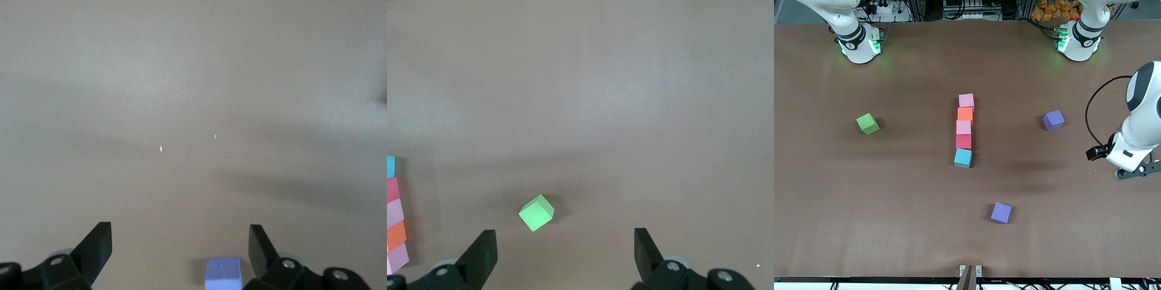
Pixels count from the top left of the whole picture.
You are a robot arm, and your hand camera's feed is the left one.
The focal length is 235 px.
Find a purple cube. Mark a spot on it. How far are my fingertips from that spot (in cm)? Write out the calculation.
Where the fingertips would meet: at (181, 236), depth ≈ 16.4 cm
Purple cube: at (223, 273), depth ≈ 40.4 cm
Forward = object depth − fingertip depth = 40.4 − 16.4 = 24.0 cm
Right of the fingertips ≈ 5.9 cm
Down from the fingertips ≈ 15.6 cm
Straight-line distance = √(forward² + right² + down²) = √(24.0² + 5.9² + 15.6²) = 29.2 cm
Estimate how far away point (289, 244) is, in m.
0.426
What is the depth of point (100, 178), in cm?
45.1
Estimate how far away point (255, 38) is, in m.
0.372
